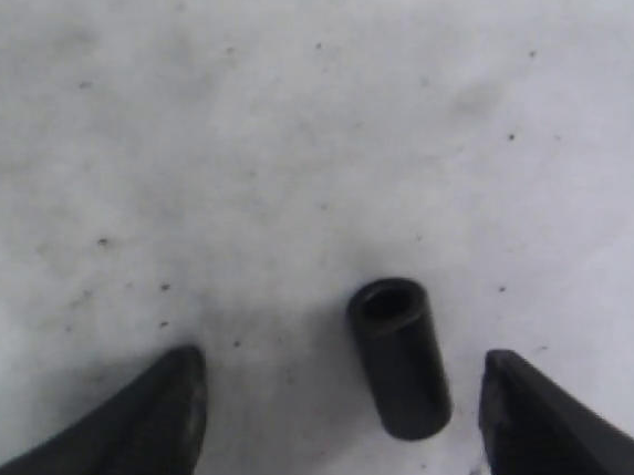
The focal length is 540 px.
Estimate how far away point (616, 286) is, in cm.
14.6
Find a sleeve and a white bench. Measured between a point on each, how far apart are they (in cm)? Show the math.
Sleeve: at (399, 357), depth ≈ 12.0 cm
White bench: at (326, 128), depth ≈ 10.4 cm
Difference across the image ≈ 5.0 cm
Depth difference = 12.0 − 10.4 = 1.6 cm
Straight-line distance = √(difference across the image² + depth difference²) = √(5.0² + 1.6²) = 5.2 cm
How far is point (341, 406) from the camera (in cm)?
13.6
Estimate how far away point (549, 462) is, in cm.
8.7
